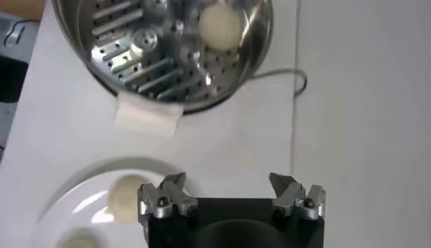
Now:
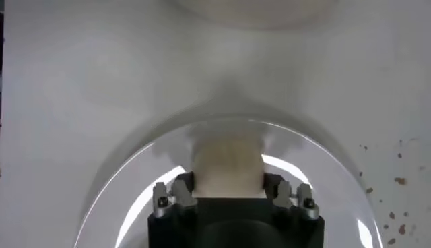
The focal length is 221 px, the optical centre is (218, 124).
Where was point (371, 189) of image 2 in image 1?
hidden
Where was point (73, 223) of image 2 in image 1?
[36, 217]
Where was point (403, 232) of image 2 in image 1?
hidden
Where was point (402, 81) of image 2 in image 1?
[236, 156]
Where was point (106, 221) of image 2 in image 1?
[59, 216]
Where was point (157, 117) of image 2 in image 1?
[100, 161]
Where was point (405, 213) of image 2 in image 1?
hidden
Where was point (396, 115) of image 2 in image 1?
[231, 173]
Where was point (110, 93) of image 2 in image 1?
[75, 145]
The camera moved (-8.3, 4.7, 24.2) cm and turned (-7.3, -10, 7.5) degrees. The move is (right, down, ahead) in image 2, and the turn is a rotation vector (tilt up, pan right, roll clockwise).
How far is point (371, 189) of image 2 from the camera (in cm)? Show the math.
Same point in image 1: hidden, so can't triangulate
Estimated depth ~ 25.4 cm
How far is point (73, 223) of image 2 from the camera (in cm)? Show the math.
Same point in image 1: (36, 217)
Lens distortion: small
Without the rotation = (36, 217) rotated by (7.3, 10, -7.5) degrees = (109, 194)
Disparity in x = 109 - 73 = 36 px
Pixels from centre = 109 - 218 = -109 px
Depth = (focal length * move right - pixels from centre * move ahead) / disparity = (221 * (-8.3) - (-109) * 24.2) / 36 = (-1834.3 - (-2637.8)) / 36 = 803.5 / 36 = 22.3 cm
